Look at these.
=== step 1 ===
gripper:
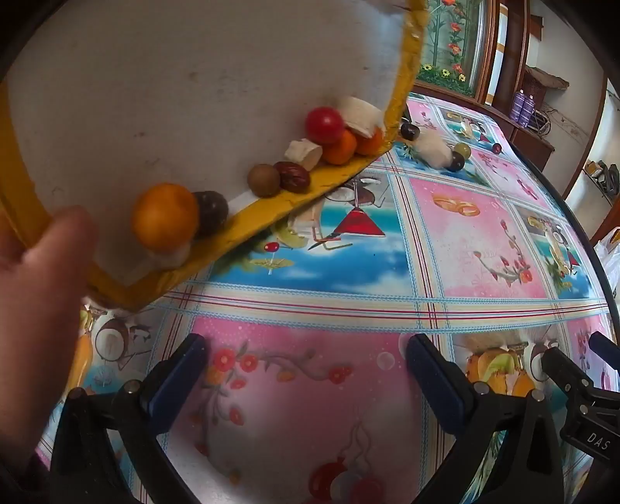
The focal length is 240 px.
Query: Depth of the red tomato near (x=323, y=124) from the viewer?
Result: Approximately 5.4 inches
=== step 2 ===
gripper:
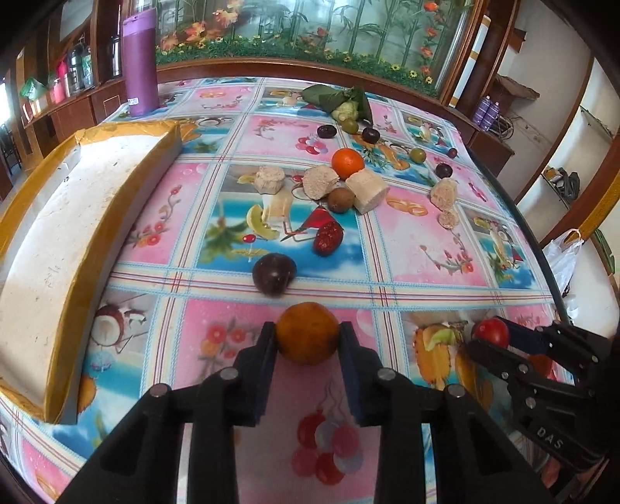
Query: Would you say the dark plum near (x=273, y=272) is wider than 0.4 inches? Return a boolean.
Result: True
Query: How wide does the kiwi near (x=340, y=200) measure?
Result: Approximately 0.9 inches
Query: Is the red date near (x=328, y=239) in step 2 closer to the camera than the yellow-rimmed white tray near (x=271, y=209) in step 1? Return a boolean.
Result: False
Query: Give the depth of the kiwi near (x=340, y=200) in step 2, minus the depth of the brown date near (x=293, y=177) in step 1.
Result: 1.7 inches
